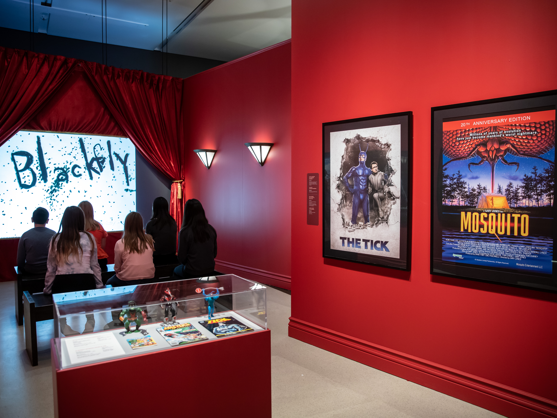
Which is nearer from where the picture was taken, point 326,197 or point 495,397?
point 495,397

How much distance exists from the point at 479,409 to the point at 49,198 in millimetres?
6388

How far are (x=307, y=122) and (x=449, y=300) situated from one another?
1.96 m

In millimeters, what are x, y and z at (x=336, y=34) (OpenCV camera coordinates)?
(497, -1495, 3342)

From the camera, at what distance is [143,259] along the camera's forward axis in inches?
151

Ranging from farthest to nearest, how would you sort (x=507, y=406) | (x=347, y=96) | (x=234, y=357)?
(x=347, y=96)
(x=507, y=406)
(x=234, y=357)

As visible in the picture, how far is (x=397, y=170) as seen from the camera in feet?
9.61

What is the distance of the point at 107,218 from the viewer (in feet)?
22.3

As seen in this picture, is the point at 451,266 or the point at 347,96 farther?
the point at 347,96

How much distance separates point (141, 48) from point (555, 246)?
7654mm

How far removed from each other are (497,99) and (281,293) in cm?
376

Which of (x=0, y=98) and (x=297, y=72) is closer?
(x=297, y=72)

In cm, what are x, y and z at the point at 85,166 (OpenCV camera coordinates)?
(-324, -72, 661)

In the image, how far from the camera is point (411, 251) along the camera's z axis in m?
2.90

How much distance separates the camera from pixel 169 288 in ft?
7.28

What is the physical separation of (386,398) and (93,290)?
203 cm

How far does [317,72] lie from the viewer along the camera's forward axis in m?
3.53

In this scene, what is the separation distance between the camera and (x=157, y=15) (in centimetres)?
628

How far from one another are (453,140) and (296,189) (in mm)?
1578

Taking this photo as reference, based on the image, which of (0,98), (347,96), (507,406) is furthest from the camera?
(0,98)

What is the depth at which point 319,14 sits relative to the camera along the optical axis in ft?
11.4

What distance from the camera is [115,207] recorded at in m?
6.89

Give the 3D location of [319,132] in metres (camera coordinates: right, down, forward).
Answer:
(0.38, -0.70, 3.54)
